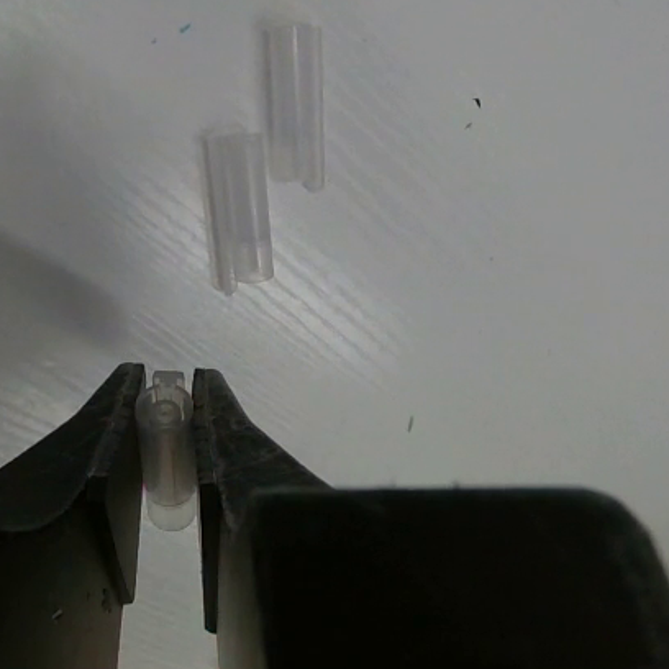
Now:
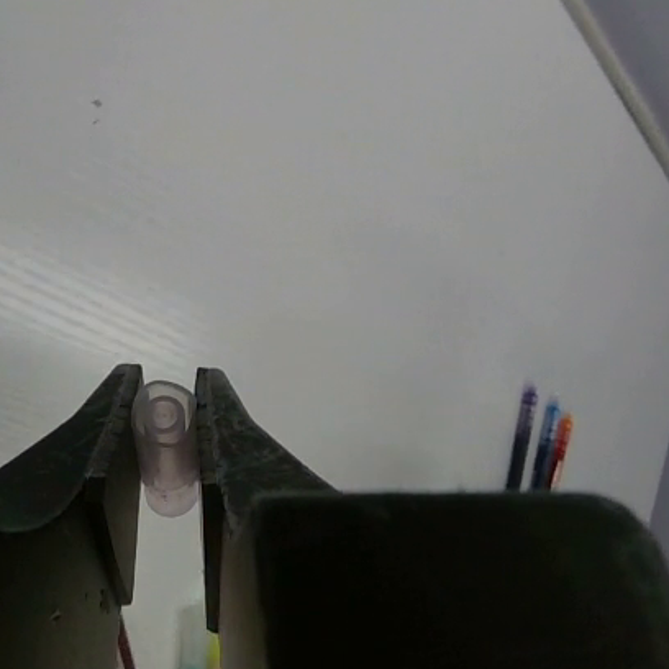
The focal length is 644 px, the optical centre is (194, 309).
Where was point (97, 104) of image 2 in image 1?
[476, 103]
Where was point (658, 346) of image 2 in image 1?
out of view
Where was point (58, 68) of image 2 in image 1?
[448, 50]
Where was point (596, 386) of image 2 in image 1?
out of view
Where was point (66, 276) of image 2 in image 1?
[378, 304]
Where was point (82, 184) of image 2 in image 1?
[430, 199]
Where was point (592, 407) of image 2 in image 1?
out of view
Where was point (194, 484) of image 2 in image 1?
moved
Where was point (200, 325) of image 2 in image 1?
[503, 394]
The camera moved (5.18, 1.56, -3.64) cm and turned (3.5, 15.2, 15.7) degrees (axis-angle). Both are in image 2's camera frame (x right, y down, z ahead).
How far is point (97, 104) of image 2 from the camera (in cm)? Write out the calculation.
Match in image 1: (476, 103)
Lens distortion: small
With the camera's turn undone = (476, 103) rotated by (-3.5, -15.2, -15.7) degrees = (234, 116)
Disparity in x = 234 - 97 = 137 px
Pixels from centre = 234 - 194 = 40 px
Depth = (focal length * move right - pixels from centre * move ahead) / disparity = (644 * 5.18 - 40 * (-3.64)) / 137 = (3335.92 - (-145.6)) / 137 = 3481.52 / 137 = 25.4 cm
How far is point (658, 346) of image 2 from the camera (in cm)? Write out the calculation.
Match in image 1: out of view, so can't triangulate
Depth ~ 65.1 cm
